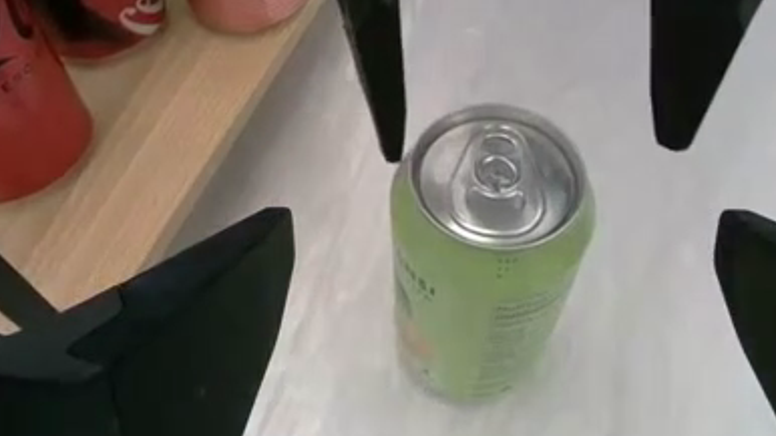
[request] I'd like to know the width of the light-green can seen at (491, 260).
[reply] Something like 0.056 meters.
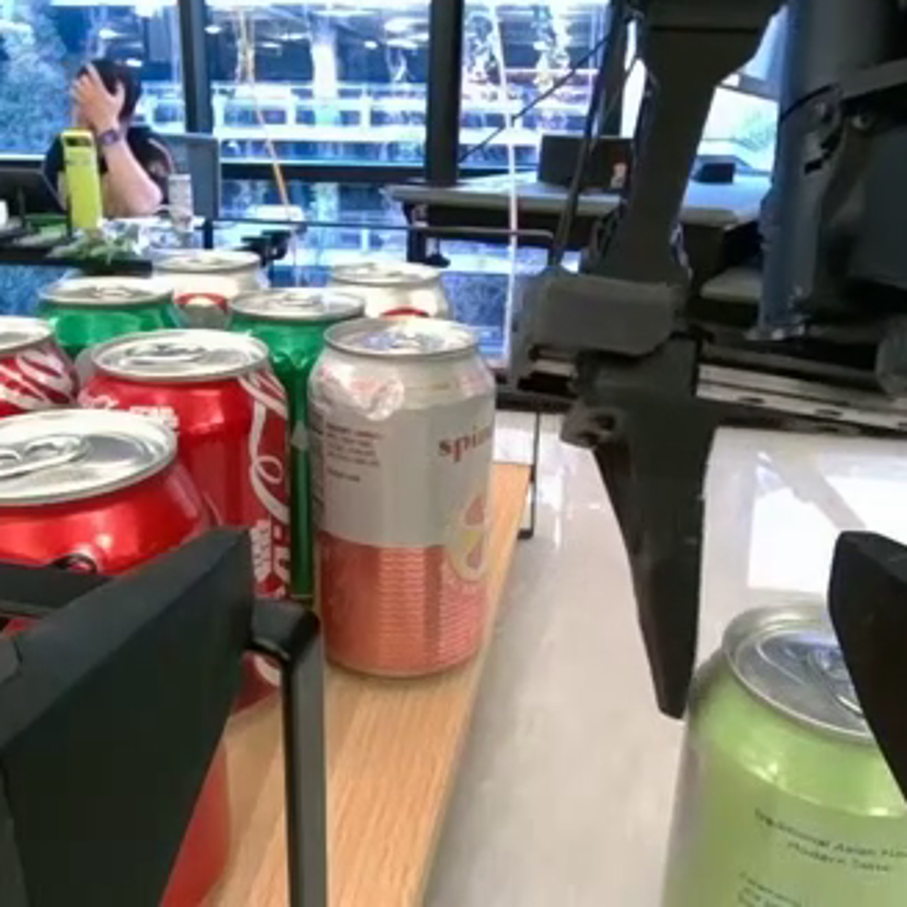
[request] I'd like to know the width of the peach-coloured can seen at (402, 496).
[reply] Something like 0.062 meters.
